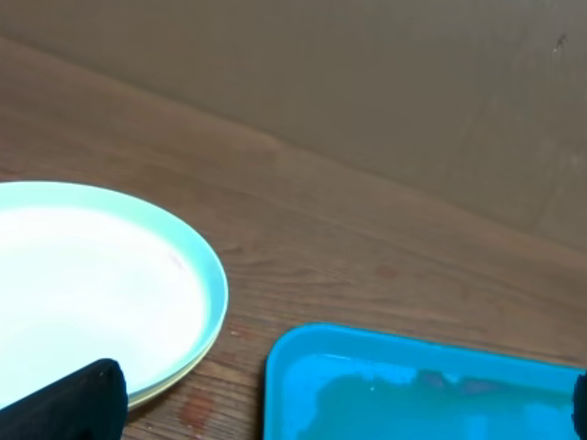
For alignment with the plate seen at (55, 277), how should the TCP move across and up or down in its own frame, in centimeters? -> left 18.5 centimeters and down 8.6 centimeters
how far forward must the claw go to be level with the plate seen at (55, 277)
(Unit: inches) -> 6.8 inches
